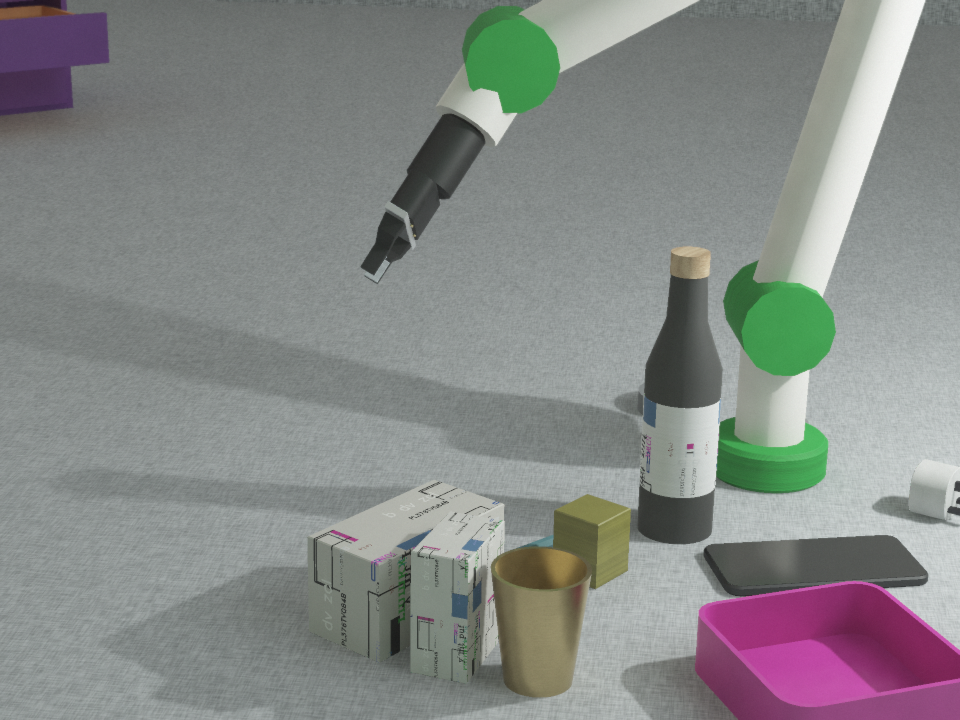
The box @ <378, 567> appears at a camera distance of 44.6 in.
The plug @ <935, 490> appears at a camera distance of 54.3 in.
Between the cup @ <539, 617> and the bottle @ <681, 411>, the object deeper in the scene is the bottle.
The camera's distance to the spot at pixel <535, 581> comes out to 45.1 in.
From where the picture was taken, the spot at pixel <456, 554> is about 43.8 in away.
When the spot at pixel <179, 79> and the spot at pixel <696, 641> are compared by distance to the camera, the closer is the spot at pixel <696, 641>.
